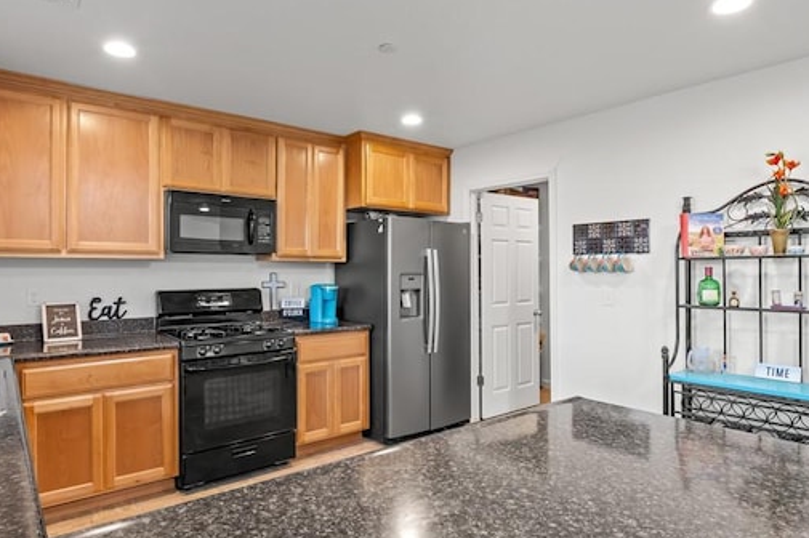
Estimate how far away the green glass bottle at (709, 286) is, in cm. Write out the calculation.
Opposite edges: (709, 266), (709, 307)
True span: about 22.3 cm
Span in pixels = 307 - 266 = 41 px
Focal length: about 520 px
Distance = focal length * true span / span in pixels = 520 * 22.3 / 41 = 282.8 cm
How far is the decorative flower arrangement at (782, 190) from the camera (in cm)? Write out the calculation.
Opposite edges: (778, 150), (787, 229)
True span: about 38.7 cm
Span in pixels = sqrt((787 - 778)^2 + (229 - 150)^2) = 80 px
Distance = focal length * true span / span in pixels = 520 * 38.7 / 80 = 251.6 cm
